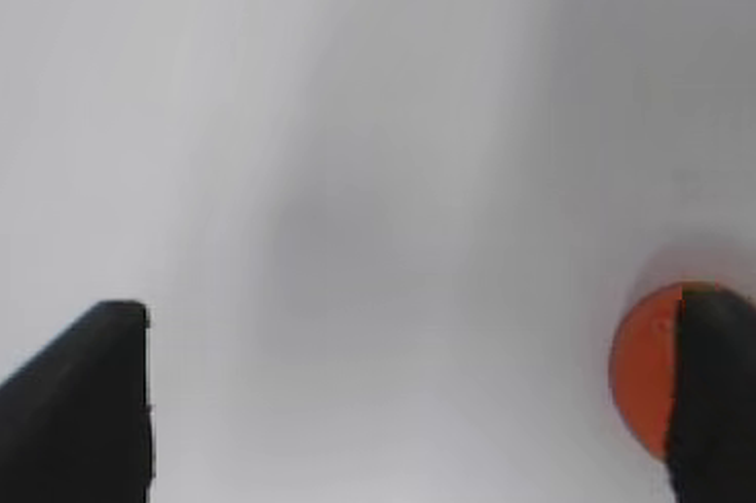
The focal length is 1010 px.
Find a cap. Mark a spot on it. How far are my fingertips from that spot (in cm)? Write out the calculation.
Where the fingertips would meet: pixel (414, 375), depth ~ 12.1 cm
Cap: pixel (644, 366), depth ~ 16.6 cm
Ahead = object depth - fingertip depth = 16.6 - 12.1 = 4.5 cm
Right of the fingertips ~ 3.7 cm
Down from the fingertips ~ 0.8 cm
Distance = sqrt(ahead**2 + right**2 + down**2) = sqrt(4.5**2 + 3.7**2 + 0.8**2) = 5.9 cm
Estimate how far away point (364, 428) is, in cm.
17.5
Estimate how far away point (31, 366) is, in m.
0.10
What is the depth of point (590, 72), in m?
0.17
